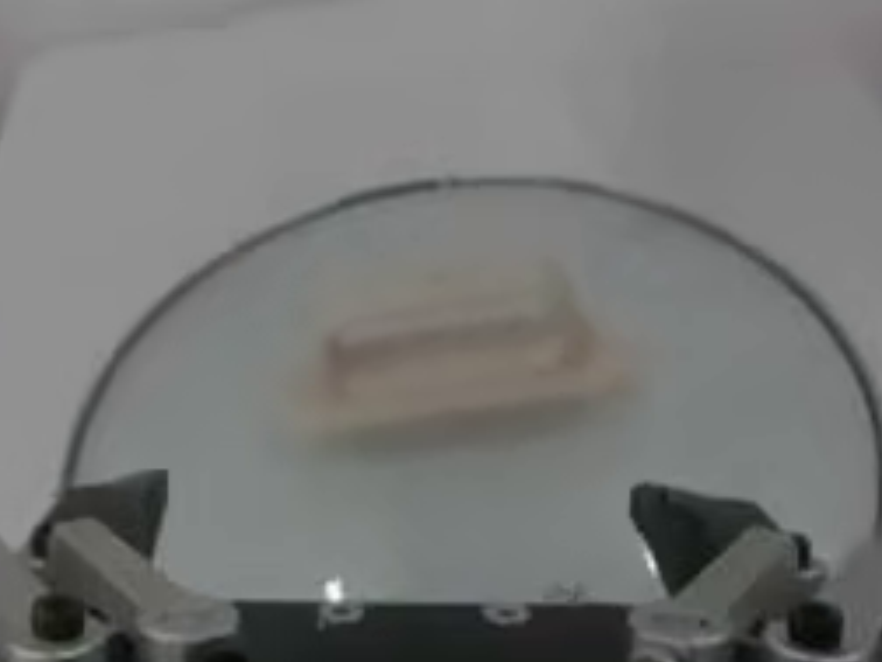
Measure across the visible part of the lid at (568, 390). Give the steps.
Real size ≈ 28.3 cm
Opposite edges: (96, 390), (869, 390)
Apparent size = 869 − 96 = 773 px
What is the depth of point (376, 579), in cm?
36.8
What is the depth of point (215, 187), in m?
0.552
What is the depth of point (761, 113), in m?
0.534
